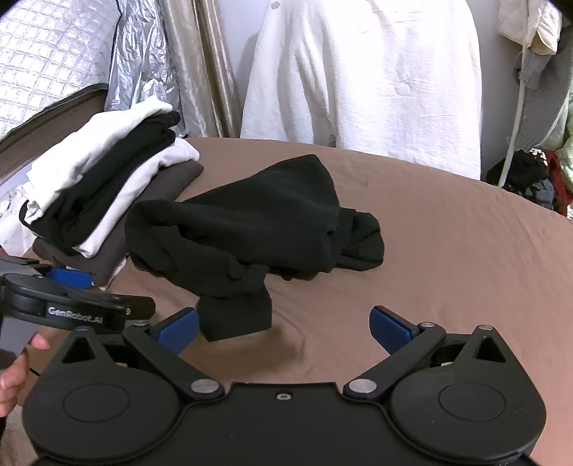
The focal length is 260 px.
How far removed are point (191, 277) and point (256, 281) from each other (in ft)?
0.261

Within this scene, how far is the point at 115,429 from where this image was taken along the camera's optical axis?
1.52 inches

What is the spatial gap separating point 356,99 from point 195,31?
85.4 cm

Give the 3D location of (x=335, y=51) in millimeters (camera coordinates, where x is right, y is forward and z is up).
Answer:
(161, 626, 584)

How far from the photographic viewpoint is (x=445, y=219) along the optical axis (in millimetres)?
379

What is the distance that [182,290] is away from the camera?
1.097ft

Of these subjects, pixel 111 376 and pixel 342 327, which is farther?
pixel 342 327

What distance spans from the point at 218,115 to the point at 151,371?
4.454 ft

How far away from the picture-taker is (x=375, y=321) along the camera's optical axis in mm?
122

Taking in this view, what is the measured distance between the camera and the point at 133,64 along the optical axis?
0.857 meters

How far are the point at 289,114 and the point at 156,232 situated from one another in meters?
0.709

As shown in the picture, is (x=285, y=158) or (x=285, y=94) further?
(x=285, y=94)

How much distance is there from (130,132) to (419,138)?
0.736 meters

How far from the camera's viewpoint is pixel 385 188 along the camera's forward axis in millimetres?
460

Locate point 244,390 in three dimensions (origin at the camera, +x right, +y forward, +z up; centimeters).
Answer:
(-0.8, 5.8, -3.2)

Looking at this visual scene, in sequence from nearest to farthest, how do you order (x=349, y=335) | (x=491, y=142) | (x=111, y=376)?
(x=111, y=376) < (x=349, y=335) < (x=491, y=142)

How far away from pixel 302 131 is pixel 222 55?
25.00 inches

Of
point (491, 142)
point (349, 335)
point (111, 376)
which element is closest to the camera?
point (111, 376)

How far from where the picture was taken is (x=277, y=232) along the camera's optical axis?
31.0cm

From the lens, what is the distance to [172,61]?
97.0 centimetres

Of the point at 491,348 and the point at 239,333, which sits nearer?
the point at 491,348

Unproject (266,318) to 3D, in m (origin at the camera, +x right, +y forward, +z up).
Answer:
(-0.015, 0.284, -0.071)

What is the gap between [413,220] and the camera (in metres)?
0.386
